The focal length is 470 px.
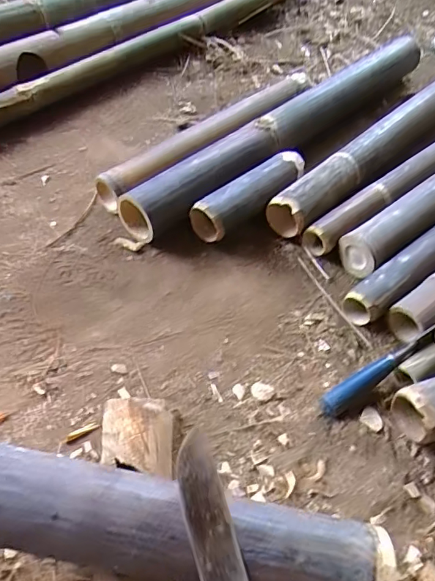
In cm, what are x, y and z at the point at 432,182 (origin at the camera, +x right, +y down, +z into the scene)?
(33.8, -16.9, 74.8)

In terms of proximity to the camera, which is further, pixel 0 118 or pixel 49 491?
pixel 0 118

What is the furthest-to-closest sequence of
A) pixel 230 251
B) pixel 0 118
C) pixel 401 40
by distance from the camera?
pixel 401 40
pixel 0 118
pixel 230 251

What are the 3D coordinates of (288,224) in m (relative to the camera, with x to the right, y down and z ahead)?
(0.104, -0.096, 0.695)

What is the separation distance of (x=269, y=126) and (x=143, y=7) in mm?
426

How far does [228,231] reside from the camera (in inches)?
27.60

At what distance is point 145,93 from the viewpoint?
0.90 meters

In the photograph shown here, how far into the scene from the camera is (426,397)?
0.51m

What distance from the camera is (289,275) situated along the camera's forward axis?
0.68 meters

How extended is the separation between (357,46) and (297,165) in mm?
533

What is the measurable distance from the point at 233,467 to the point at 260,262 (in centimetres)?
29.6

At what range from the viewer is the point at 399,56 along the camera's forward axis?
36.97 inches

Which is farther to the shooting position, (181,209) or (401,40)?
(401,40)

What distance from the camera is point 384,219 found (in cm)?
68.9

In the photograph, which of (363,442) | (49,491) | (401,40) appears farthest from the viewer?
(401,40)

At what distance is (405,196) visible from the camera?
0.73 meters

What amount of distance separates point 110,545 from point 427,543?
0.32m

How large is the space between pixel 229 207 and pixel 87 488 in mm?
415

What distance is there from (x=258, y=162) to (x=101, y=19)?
1.532ft

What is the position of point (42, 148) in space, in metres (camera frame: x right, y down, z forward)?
(-0.292, -0.237, 0.788)

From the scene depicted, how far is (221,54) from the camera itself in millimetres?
984

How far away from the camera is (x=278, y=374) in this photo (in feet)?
1.89

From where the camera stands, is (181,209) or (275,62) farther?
(275,62)
